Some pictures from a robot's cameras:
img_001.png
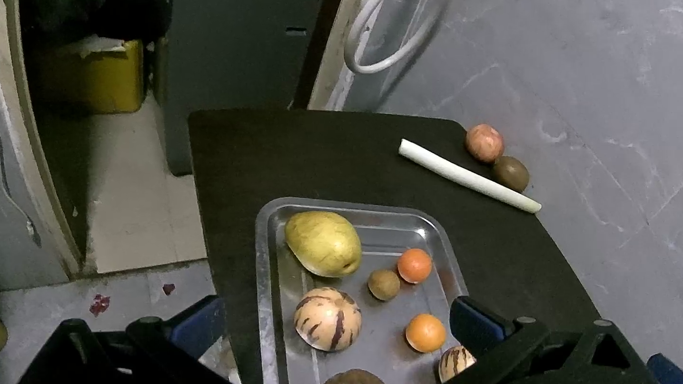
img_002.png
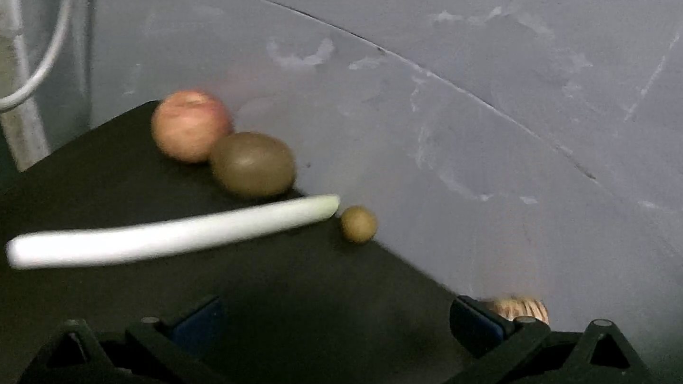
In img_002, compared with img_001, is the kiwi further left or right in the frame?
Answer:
Left.
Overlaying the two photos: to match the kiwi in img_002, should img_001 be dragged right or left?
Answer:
Left.
